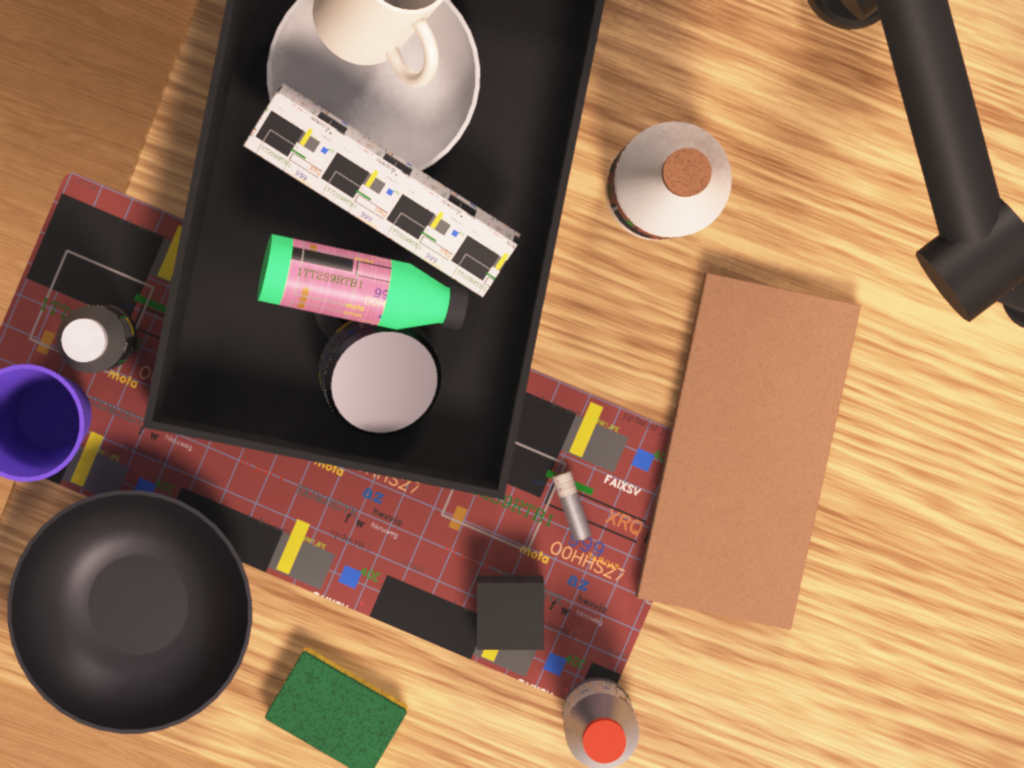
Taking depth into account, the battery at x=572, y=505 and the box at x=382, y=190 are 0.3 metres apart.
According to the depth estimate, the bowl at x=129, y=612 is 1.9 metres from the camera.
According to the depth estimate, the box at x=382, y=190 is 1.8 metres from the camera.
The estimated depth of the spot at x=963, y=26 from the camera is 1.9 metres.
